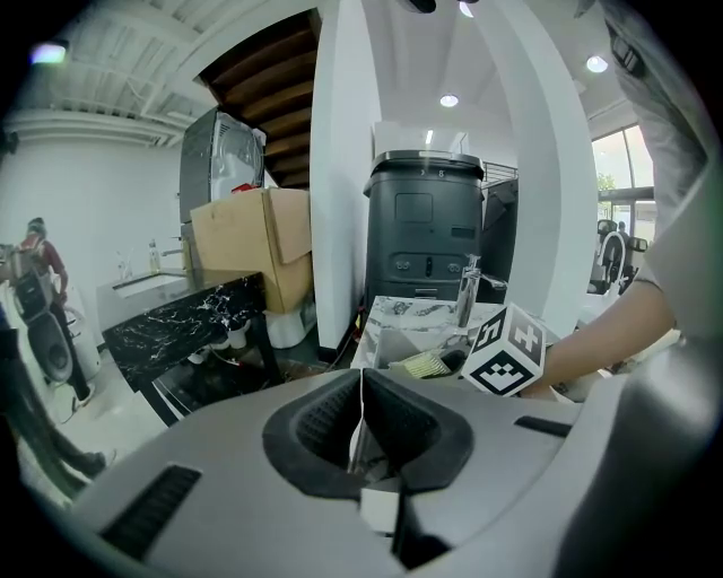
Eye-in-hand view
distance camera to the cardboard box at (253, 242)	54.2cm
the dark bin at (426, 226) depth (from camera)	69.8cm
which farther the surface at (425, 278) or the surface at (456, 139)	the surface at (456, 139)
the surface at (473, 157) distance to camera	54.5cm
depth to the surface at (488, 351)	15.5cm
